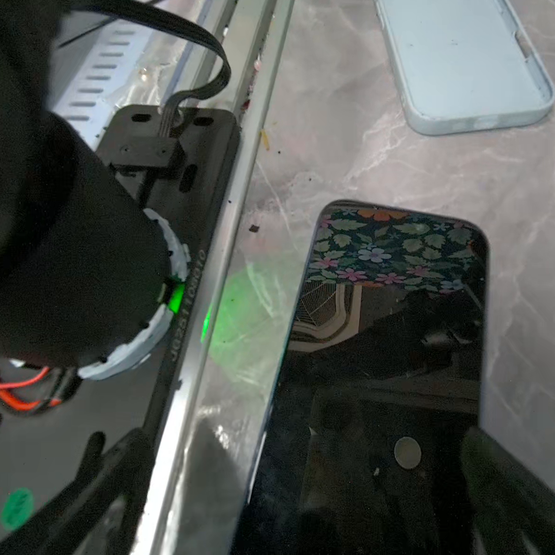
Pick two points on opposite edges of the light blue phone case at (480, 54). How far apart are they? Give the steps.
Physical size ~ 8.5 cm
Opposite edges: (391, 64), (533, 49)
Size in the image = sqrt((533 - 391)**2 + (64 - 49)**2) = 143 px
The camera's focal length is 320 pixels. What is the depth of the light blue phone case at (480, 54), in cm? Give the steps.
Distance = focal length * physical size / size in the image = 320 * 8.5 / 143 = 19.0 cm
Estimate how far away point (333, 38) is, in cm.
20.4
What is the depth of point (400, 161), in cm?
16.0
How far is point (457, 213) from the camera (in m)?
0.146
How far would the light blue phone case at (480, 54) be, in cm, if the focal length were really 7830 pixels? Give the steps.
Distance = focal length * physical size / size in the image = 7830 * 8.5 / 143 = 465.4 cm
